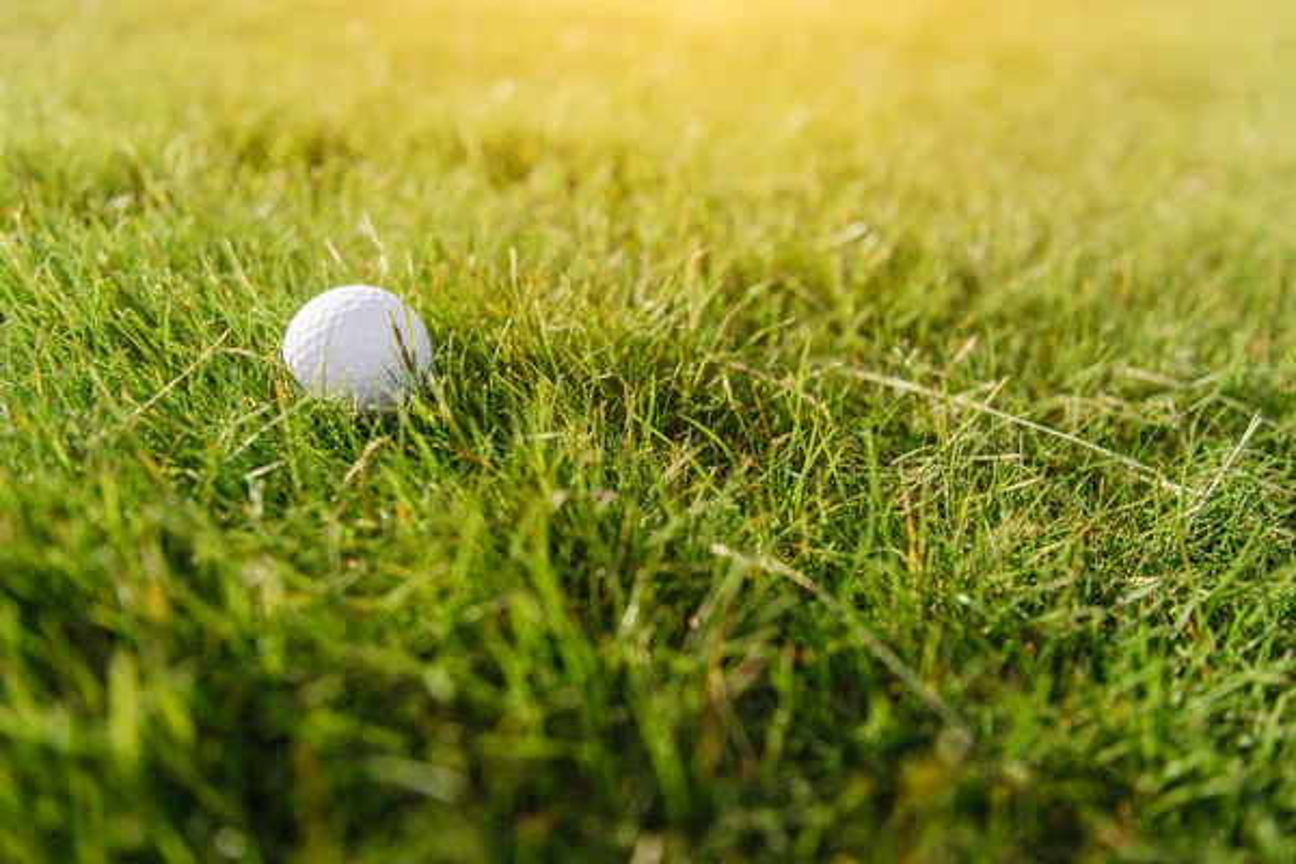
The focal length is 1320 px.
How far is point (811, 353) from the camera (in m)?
0.47
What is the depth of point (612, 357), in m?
0.41
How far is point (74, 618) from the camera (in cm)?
29.9
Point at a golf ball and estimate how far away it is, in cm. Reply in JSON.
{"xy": [357, 346], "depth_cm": 37.7}
